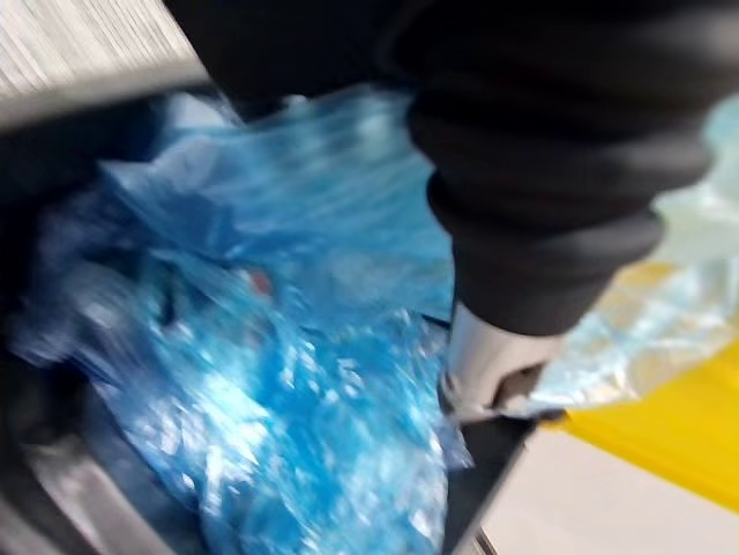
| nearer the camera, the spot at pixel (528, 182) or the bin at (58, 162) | the spot at pixel (528, 182) |
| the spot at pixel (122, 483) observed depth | 0.186m |
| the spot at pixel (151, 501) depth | 0.187m |
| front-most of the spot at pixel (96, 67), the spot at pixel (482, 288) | the spot at pixel (482, 288) |
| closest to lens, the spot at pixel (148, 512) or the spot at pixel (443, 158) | the spot at pixel (443, 158) |
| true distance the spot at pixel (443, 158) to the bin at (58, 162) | 0.159m |
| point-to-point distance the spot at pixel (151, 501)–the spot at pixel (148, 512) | 0.007m |
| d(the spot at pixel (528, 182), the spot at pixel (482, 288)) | 0.022m |
